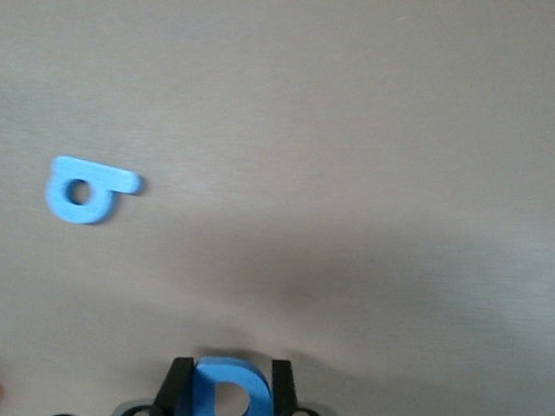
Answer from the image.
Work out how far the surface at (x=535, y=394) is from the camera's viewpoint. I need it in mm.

~176 mm

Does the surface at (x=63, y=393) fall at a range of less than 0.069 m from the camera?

no

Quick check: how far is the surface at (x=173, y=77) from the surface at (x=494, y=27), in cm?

~12.9 cm

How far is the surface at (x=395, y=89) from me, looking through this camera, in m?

~0.175 m

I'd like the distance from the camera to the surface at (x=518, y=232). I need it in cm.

~17.6 cm

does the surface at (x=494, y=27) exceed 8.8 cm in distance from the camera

yes

